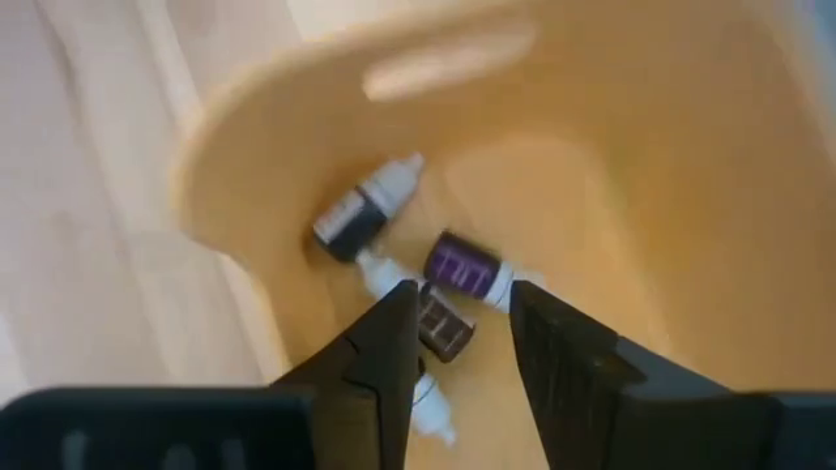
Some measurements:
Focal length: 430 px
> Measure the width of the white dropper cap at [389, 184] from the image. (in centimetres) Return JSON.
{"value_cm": 1.4}
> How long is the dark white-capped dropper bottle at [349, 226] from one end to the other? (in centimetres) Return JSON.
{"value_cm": 4.8}
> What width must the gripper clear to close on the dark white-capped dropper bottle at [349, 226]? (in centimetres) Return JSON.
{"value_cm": 1.6}
